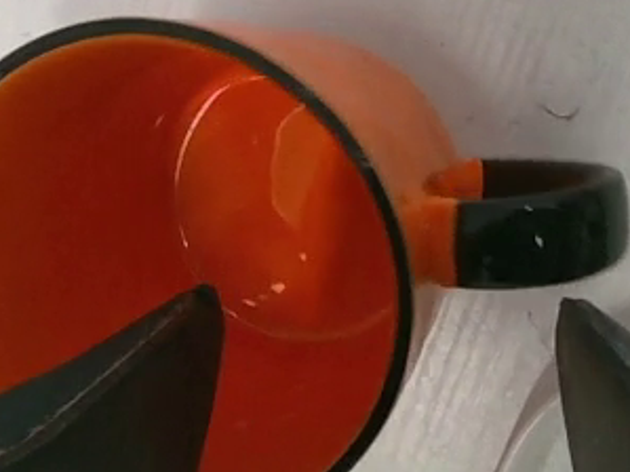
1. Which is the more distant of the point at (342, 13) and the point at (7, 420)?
point at (342, 13)
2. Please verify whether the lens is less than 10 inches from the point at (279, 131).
yes
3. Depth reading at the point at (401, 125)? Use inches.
6.6
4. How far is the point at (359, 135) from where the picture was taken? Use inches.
5.0
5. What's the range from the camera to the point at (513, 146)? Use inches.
7.8
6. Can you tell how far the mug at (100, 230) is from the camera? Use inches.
7.3
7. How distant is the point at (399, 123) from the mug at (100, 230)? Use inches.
2.7
